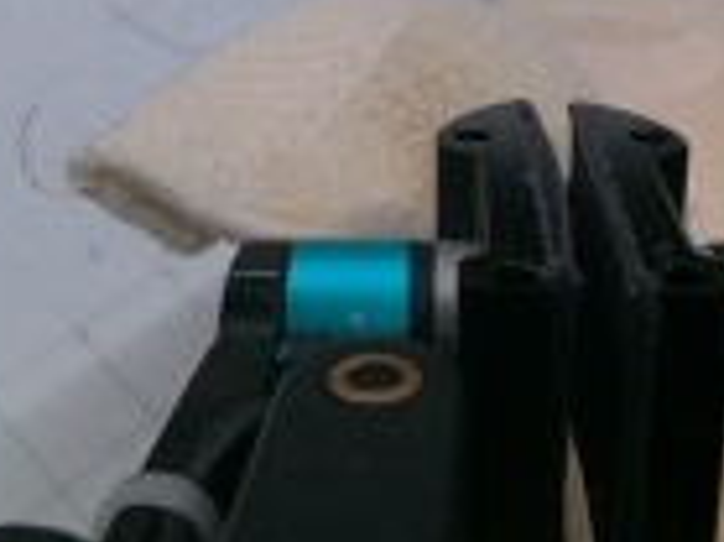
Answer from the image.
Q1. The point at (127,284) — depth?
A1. about 8.7 inches

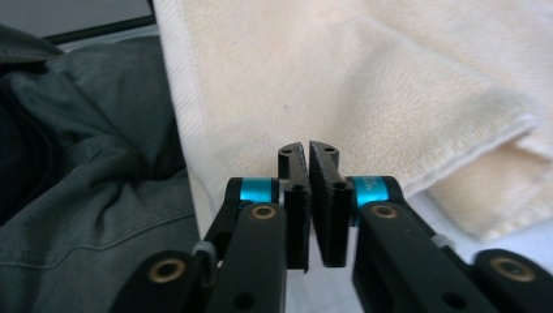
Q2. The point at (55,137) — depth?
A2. about 11.0 inches

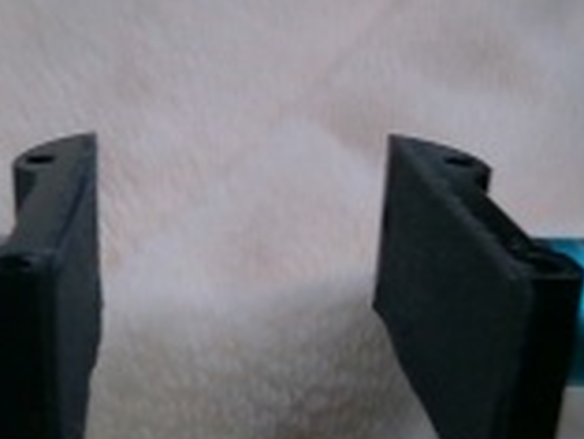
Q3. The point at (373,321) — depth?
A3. about 5.5 inches

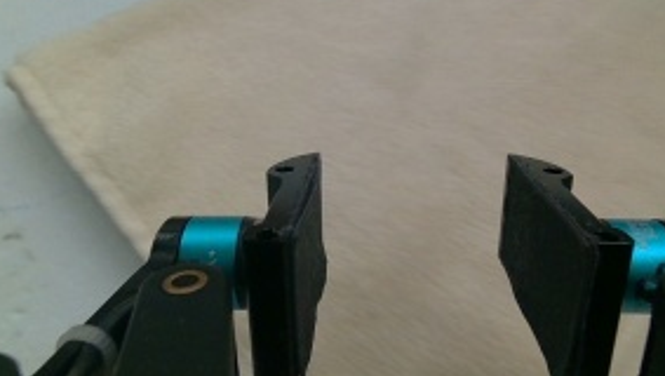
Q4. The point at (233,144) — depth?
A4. about 7.8 inches

